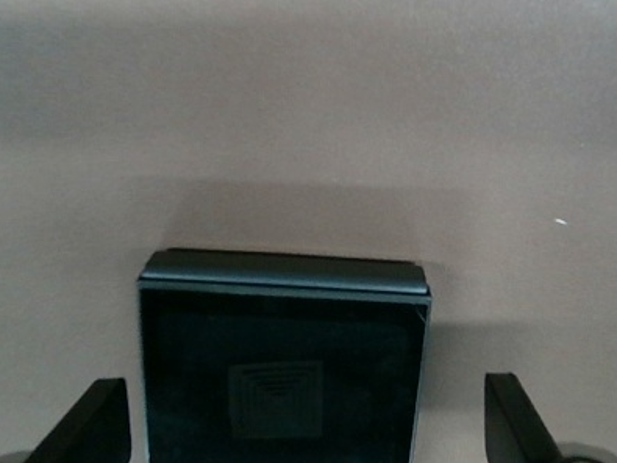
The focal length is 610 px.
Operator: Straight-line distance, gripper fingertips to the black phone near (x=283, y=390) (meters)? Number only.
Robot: 0.016
